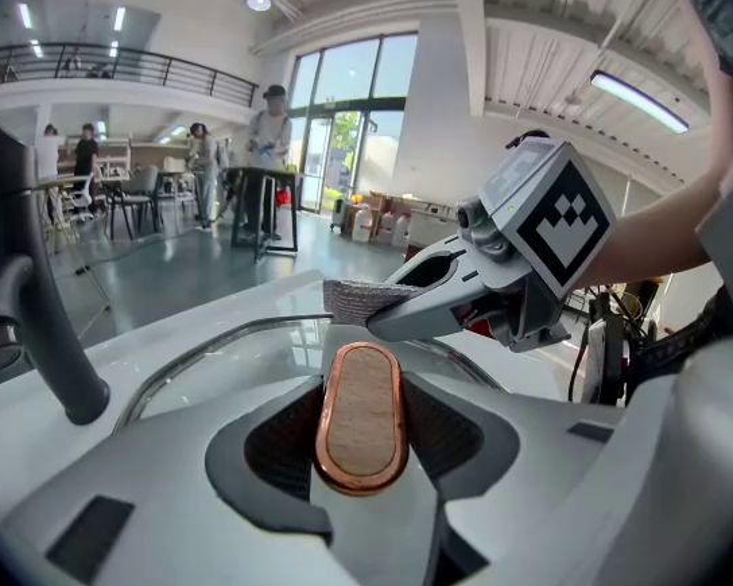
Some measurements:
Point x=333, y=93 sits 3.08 m from the camera.
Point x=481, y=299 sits 0.14 m from the camera.
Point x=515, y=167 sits 0.10 m from the camera.
